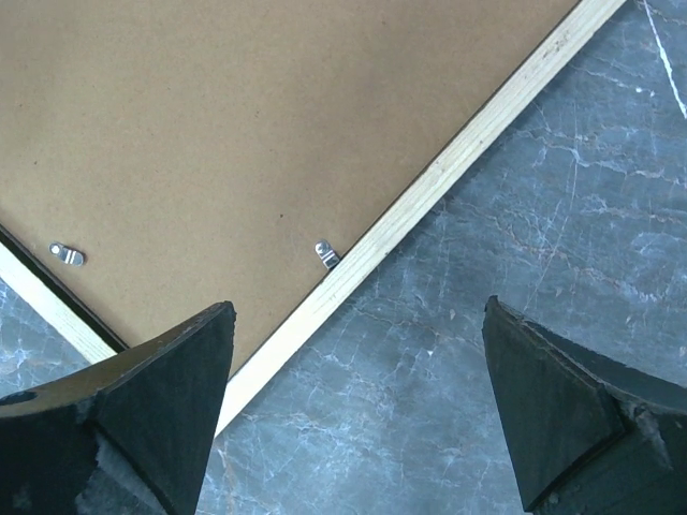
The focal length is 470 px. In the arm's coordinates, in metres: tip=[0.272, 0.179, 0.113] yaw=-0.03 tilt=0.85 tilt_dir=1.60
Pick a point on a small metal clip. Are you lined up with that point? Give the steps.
Small metal clip: pixel (69, 254)
Going straight down, the gripper lands at: (373, 282)
Gap right in the image ≈ -0.174 m
Gap up in the image ≈ 0.016 m
Image right, in the arm's axes = (cos(yaw), sin(yaw)) = (cos(-0.03), sin(-0.03)) = (1.000, -0.030)
Image up, in the arm's axes = (-sin(yaw), cos(yaw)) = (0.030, 1.000)
Move = gap right * image right + gap up * image up = -0.174 * (1.000, -0.030) + 0.016 * (0.030, 1.000) = (-0.174, 0.021) m
Target = tip + move = (0.272, 0.179) + (-0.174, 0.021) = (0.098, 0.200) m
Length of the move = sqrt((-0.174)^2 + 0.021^2) = 0.175 m
Lined up (within 0.02 m)? 0.175 >= 0.02, so no
